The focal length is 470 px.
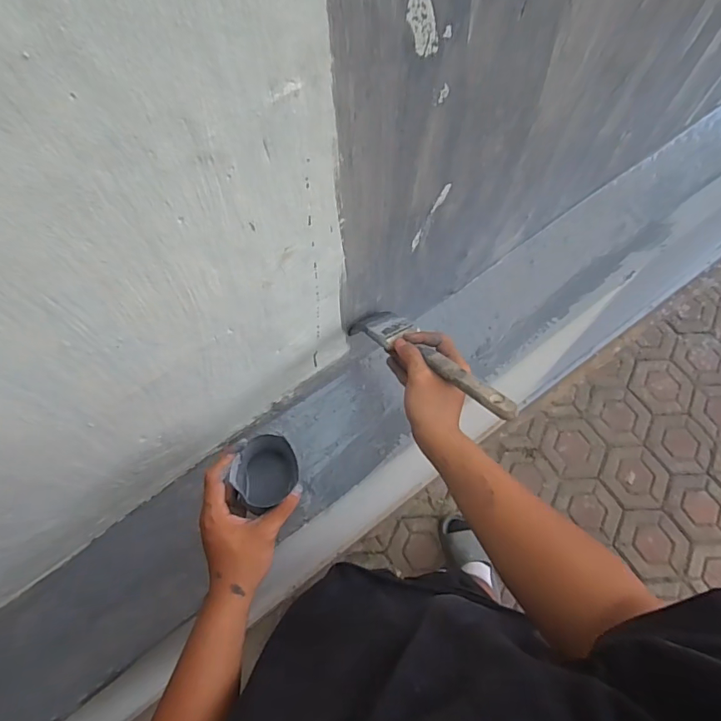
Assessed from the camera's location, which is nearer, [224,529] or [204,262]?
[204,262]

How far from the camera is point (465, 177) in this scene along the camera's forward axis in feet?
1.694

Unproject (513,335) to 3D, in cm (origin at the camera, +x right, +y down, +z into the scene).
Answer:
(25.3, -4.1, 77.4)

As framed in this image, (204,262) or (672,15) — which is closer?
(204,262)

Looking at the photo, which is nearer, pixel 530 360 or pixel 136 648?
pixel 136 648

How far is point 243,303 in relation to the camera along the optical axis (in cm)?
43.6

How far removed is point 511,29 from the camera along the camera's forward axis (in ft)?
1.243

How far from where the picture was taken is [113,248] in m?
0.304

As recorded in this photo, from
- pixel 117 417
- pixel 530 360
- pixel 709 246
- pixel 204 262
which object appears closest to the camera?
pixel 204 262

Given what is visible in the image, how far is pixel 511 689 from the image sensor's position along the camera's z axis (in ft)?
0.904

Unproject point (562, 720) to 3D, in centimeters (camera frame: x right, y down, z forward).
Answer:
(10.2, 18.2, 23.7)

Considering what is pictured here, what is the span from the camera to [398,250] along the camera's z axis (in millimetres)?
548

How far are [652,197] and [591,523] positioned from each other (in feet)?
3.201

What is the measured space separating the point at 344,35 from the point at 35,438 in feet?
1.273

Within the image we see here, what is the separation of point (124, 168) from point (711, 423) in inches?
71.18

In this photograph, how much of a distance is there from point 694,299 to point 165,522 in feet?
6.065

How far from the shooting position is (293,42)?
0.271m

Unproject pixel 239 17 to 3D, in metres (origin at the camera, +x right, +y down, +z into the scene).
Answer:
(-0.063, -0.178, 0.242)

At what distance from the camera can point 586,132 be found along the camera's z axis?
2.062ft

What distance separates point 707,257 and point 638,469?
809 millimetres

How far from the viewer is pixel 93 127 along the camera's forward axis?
241 mm

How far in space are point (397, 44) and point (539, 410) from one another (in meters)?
1.404

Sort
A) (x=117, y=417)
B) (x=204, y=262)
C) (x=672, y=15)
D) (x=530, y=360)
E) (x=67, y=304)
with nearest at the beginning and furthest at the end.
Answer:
(x=67, y=304)
(x=204, y=262)
(x=117, y=417)
(x=672, y=15)
(x=530, y=360)
